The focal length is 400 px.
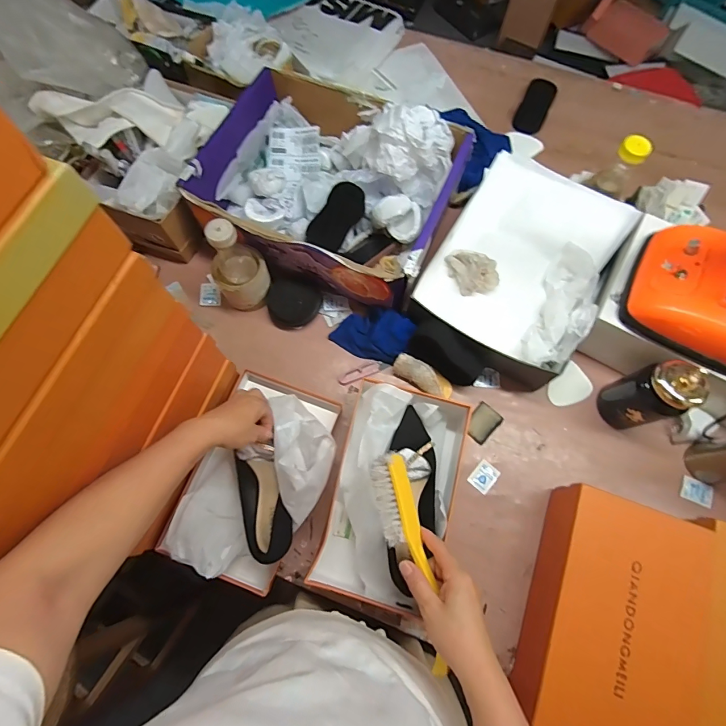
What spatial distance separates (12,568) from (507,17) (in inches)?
96.83

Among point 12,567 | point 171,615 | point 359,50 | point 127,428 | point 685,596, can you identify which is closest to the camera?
point 12,567

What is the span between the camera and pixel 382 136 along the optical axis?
638 millimetres

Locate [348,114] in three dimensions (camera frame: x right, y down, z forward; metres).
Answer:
(-0.026, -0.455, 0.735)

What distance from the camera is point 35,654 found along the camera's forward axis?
0.265m

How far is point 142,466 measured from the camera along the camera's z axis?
1.305ft

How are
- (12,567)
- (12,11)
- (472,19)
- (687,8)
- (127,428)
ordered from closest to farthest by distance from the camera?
(12,567) < (127,428) < (12,11) < (687,8) < (472,19)

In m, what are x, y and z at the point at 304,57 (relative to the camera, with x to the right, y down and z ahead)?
(-0.131, -0.680, 0.896)

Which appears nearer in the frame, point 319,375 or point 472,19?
point 319,375

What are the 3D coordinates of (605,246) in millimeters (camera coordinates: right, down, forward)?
(389, -186, 645)

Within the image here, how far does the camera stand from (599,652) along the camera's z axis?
48.1 centimetres

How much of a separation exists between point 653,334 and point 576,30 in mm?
2044

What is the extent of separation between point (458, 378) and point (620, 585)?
1.126 feet

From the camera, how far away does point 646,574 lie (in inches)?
19.87

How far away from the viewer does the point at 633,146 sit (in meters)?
0.611

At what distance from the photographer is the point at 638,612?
0.491 metres

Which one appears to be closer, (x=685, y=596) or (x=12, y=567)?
(x=12, y=567)

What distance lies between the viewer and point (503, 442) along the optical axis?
0.655 metres

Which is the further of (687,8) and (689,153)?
(687,8)

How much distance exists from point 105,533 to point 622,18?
250.0 cm

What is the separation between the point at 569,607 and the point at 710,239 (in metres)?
0.534

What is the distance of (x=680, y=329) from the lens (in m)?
0.552

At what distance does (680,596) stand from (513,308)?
44.0 centimetres
